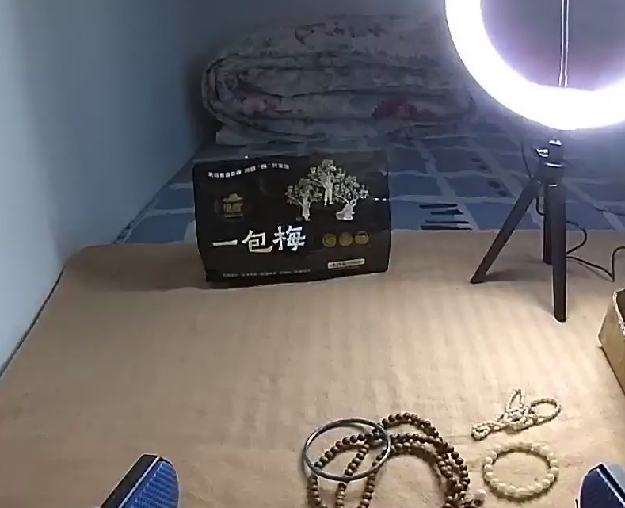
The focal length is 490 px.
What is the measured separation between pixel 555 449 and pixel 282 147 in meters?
1.028

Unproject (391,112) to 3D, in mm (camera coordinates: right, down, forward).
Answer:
(199, -378, 1242)

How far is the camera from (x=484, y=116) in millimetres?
1243

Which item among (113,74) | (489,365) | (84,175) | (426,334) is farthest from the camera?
(113,74)

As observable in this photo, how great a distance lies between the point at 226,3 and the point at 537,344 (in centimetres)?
147.9

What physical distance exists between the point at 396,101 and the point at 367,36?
191 mm

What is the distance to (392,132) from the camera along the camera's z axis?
4.142 ft

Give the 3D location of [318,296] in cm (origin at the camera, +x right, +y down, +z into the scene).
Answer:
(0.8, 5.0, 58.3)

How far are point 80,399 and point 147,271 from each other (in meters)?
0.249

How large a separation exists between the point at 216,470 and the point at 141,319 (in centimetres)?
25.5

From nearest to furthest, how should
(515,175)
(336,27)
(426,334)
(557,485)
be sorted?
(557,485), (426,334), (515,175), (336,27)

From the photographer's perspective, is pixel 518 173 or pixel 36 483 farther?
pixel 518 173

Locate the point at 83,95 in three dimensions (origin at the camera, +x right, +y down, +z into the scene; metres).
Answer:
(-0.382, -0.271, 0.720)

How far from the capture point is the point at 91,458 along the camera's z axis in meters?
0.375

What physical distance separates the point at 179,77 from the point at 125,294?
738 millimetres

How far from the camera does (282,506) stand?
32.8 cm

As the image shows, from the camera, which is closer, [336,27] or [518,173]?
[518,173]

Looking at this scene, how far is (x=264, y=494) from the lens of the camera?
339 mm

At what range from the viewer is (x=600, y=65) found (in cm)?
42.8

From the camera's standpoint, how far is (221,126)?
129.1 centimetres

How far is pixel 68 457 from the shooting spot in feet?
1.234

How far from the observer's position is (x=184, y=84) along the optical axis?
1.178 metres

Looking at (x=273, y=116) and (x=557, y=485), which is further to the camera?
(x=273, y=116)
